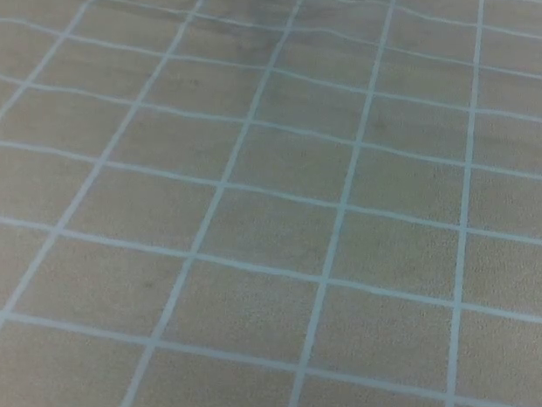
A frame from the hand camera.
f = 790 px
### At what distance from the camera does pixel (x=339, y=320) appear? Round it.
~0.27m

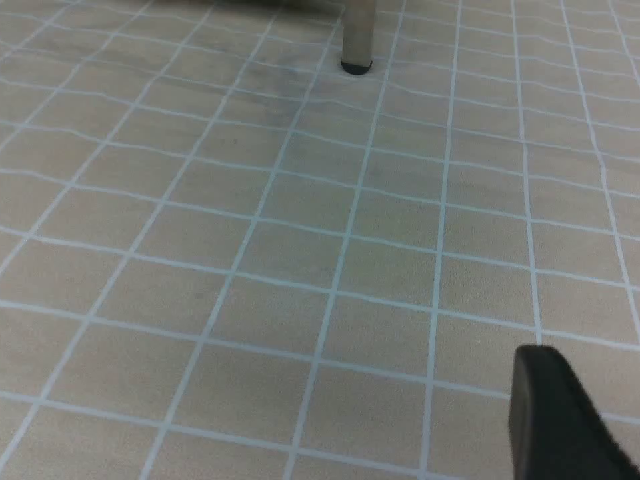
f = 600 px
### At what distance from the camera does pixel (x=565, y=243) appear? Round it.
~0.32m

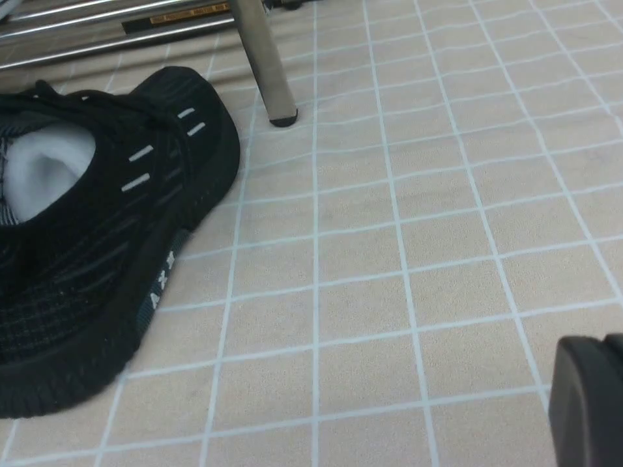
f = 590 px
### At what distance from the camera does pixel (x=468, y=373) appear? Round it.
~0.26m

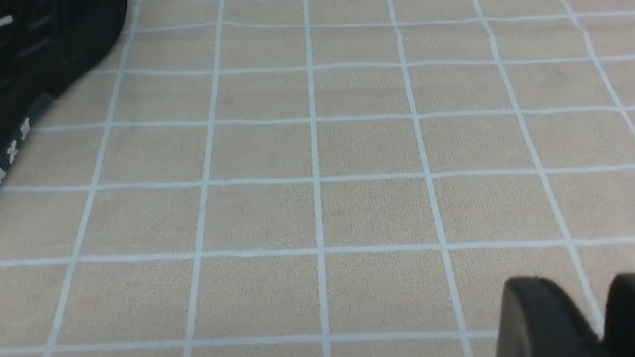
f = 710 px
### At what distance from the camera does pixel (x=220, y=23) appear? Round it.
~0.40m

